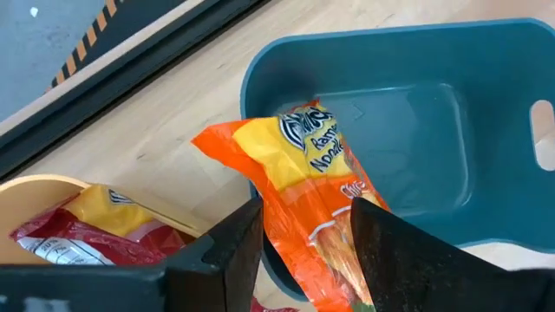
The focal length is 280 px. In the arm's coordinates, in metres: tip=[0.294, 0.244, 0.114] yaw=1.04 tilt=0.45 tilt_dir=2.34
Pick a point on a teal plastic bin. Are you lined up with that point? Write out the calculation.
Teal plastic bin: at (486, 130)
Spot straight below the gripper: (274, 194)
Error right in the image ≈ 0.174 m
Error up in the image ≈ 0.053 m
Image right, in the arm's axes = (cos(yaw), sin(yaw)) = (cos(1.04), sin(1.04)) = (0.506, 0.862)
Image up, in the arm's axes = (-sin(yaw), cos(yaw)) = (-0.862, 0.506)
Move = error right · image right + error up · image up = 0.174 · (0.506, 0.862) + 0.053 · (-0.862, 0.506) = (0.042, 0.177) m
New position = tip + move = (0.294, 0.244) + (0.042, 0.177) = (0.336, 0.421) m
Distance to move = √(0.042² + 0.177²) = 0.182 m
Lined up (within 0.02 m)? 0.182 ≥ 0.02, so no
